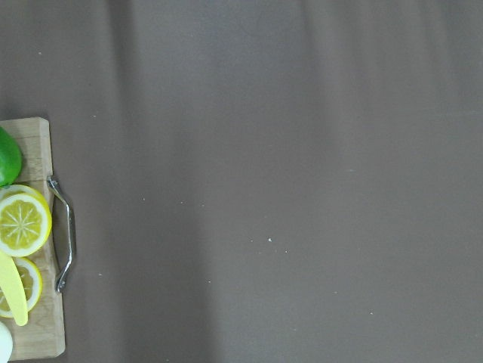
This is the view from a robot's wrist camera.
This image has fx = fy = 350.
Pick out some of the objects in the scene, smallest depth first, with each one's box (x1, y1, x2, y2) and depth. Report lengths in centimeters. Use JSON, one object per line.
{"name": "green lime", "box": [0, 127, 22, 187], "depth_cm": 32.1}
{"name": "white round object", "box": [0, 321, 13, 363], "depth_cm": 32.7}
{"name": "yellow lemon slice", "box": [0, 193, 51, 257], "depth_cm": 33.0}
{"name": "yellow knife", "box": [0, 251, 28, 326], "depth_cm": 33.4}
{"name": "yellow lemon slice", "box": [0, 185, 48, 206], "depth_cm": 33.8}
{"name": "yellow lemon slice", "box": [0, 258, 42, 318], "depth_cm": 33.9}
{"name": "wooden cutting board", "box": [0, 117, 65, 360], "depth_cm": 33.9}

